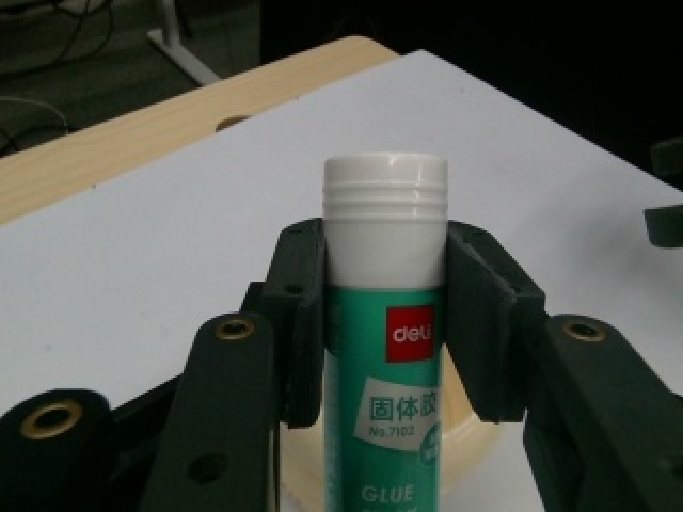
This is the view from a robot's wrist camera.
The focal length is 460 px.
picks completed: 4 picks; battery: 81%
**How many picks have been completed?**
4 picks have been completed.

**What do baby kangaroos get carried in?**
Their mother's pouch

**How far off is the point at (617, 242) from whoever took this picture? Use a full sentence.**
In this image, the depth of the point at (617, 242) is roughly 37.0cm.

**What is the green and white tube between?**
It is between the two dark jaws of the gripper.

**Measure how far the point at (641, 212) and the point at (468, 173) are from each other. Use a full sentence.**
The real-world distance between the point at (641, 212) and the point at (468, 173) is approximately 15.5cm.

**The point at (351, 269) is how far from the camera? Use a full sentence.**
By my estimate, the point at (351, 269) is 9.8cm from the camera.

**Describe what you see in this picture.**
A dark robotic gripper holds a green and white Deli glue stick above a white surface, with a cream-coloured round object behind it and a light wood edge beyond.

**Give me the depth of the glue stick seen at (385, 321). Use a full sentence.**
From the lens, the glue stick seen at (385, 321) is about 9.5cm away.

